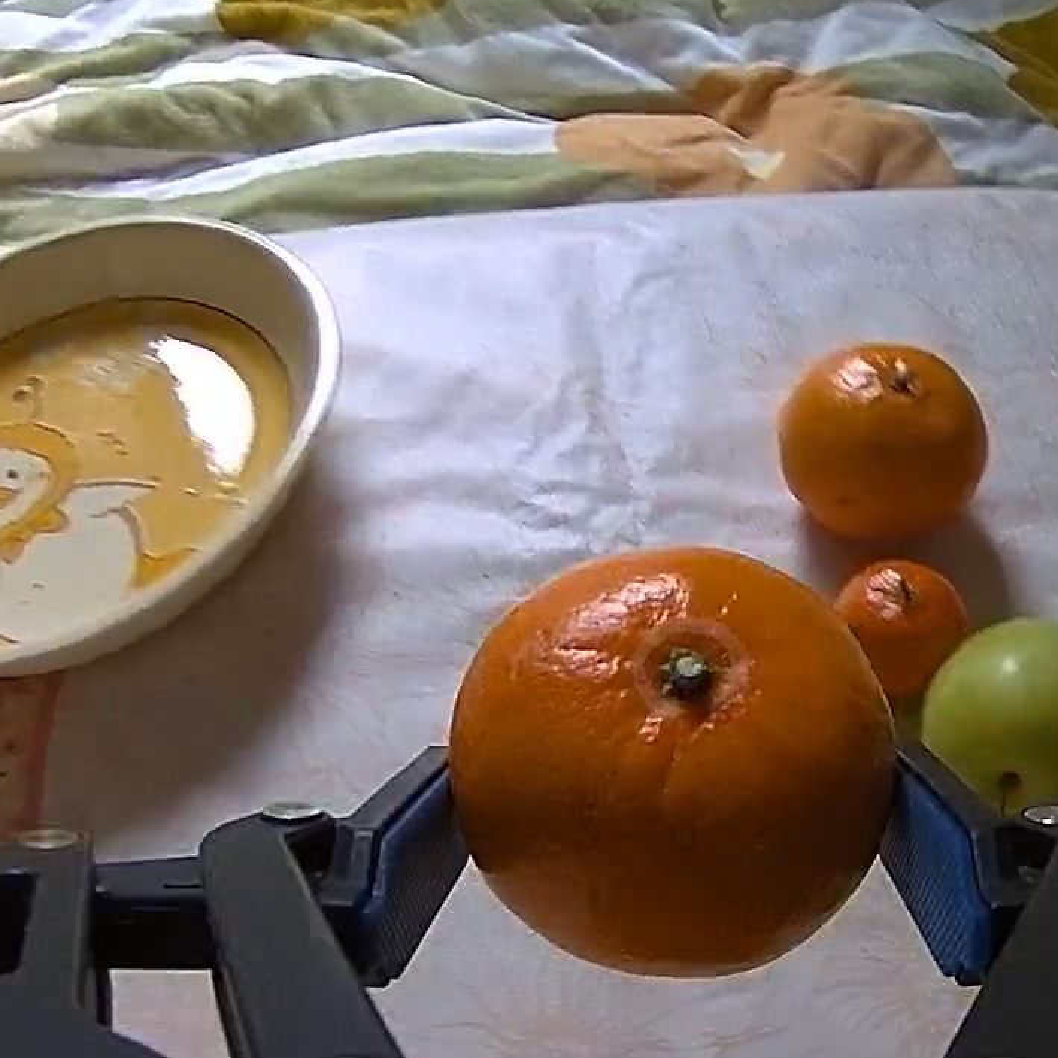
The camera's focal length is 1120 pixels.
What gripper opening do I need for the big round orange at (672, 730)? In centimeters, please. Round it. 5
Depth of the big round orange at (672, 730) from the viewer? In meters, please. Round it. 0.12
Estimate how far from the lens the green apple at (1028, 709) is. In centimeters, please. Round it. 24
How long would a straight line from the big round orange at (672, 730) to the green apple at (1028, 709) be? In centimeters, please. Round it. 15
